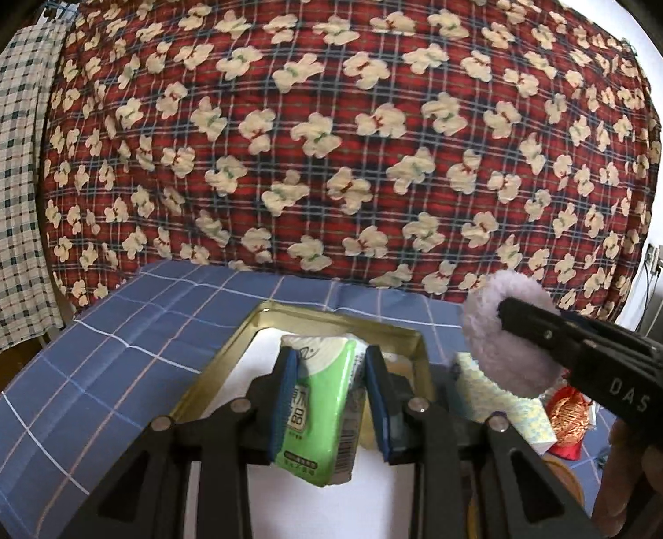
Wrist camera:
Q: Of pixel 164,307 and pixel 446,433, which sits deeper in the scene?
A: pixel 164,307
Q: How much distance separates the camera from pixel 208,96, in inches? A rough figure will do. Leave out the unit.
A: 14
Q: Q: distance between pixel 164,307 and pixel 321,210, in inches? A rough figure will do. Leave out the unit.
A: 11
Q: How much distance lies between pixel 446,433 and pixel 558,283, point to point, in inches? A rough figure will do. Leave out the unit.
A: 25
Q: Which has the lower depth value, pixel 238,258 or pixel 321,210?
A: pixel 321,210
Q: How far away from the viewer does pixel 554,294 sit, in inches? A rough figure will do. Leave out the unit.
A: 19
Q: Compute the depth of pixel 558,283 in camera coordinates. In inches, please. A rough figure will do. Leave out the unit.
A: 18
